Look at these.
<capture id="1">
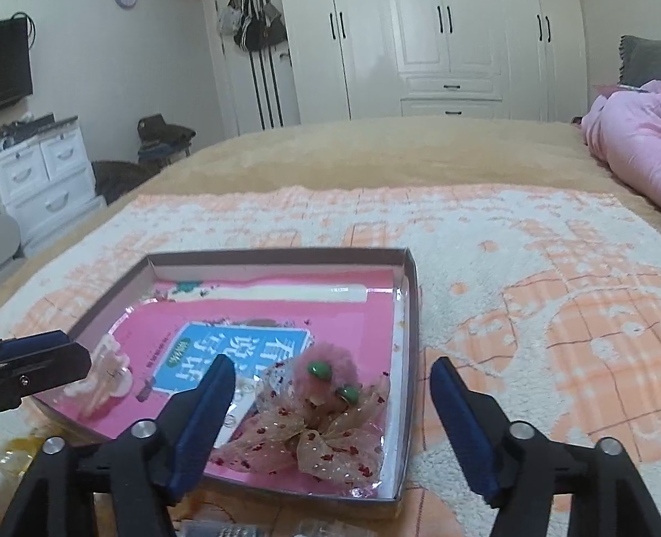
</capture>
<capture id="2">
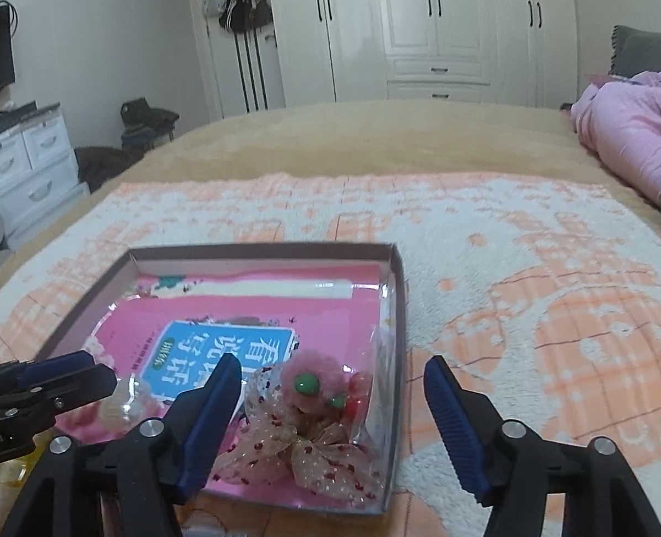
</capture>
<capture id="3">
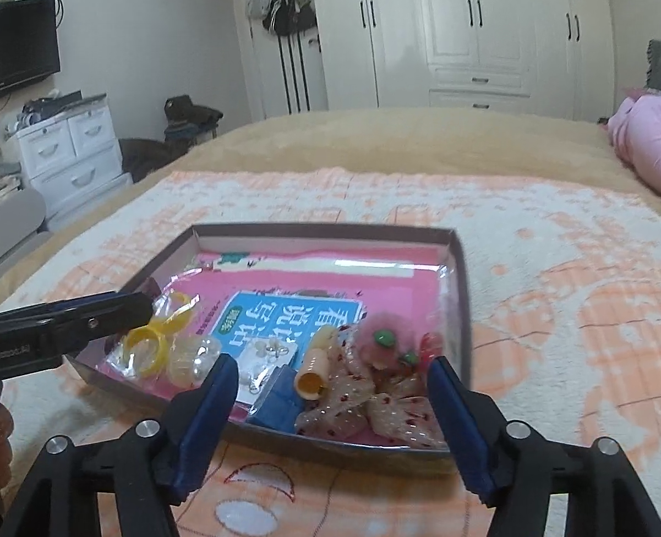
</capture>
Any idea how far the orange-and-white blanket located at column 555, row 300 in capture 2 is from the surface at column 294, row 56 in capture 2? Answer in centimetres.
259.8

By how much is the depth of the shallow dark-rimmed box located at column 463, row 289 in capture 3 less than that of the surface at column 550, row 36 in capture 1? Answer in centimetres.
145.1

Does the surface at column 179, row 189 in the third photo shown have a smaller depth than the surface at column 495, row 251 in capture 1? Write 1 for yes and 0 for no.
0

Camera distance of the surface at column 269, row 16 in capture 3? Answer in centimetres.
252.4

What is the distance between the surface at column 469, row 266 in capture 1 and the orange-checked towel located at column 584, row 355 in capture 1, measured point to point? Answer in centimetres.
14.7

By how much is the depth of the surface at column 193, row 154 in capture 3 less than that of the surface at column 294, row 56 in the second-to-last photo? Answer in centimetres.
119.7

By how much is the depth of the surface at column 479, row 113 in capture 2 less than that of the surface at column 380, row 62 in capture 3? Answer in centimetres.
111.1

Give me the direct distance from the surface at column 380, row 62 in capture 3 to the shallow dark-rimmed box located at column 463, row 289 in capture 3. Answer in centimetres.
252.4

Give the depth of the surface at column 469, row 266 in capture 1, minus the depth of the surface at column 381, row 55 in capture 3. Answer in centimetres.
-184.1

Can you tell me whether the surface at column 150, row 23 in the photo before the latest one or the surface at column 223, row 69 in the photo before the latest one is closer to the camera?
surface at column 150, row 23 in the photo before the latest one

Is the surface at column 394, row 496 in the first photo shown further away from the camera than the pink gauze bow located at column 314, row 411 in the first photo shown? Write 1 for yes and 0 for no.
0

